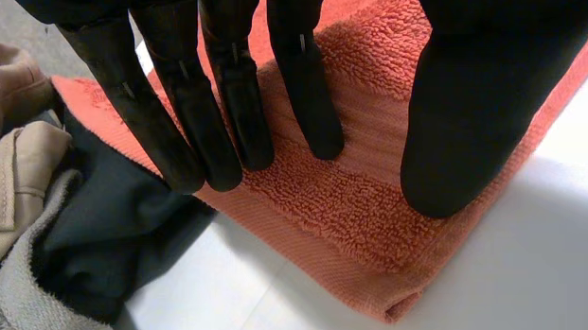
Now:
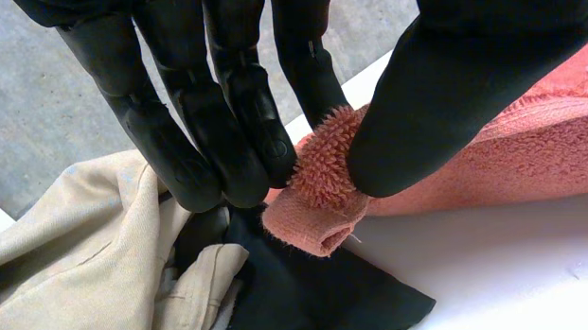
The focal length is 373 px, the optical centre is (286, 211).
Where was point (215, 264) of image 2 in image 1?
[15, 146]
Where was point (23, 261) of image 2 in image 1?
out of view
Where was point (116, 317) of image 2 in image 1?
out of view
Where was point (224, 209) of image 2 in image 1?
[49, 112]
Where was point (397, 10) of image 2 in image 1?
out of view
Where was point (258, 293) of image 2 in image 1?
[93, 173]
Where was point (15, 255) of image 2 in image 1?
out of view
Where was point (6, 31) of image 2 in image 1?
out of view
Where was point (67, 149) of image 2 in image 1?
out of view
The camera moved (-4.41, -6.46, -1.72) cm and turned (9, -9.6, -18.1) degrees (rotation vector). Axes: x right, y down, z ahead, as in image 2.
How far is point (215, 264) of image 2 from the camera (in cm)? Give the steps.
Match in image 1: (15, 146)
Lens distortion: small
Corrected for the turn = (15, 146) rotated by (-9, 9.6, 18.1) degrees = (126, 146)
Parallax in y = 146 − 264 = -118 px
Pixels from centre = 146 − 211 = -65 px
Depth = (focal length × move down − pixels from centre × move ahead) / parallax = (373 × (-6.46) − (-65) × (-1.72)) / (-118) = (-2409.58 − 111.8) / (-118) = -2521.38 / (-118) = 21.4 cm
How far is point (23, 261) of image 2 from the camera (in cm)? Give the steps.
Match in image 1: out of view, so can't triangulate
Estimated depth ≈ 21.4 cm
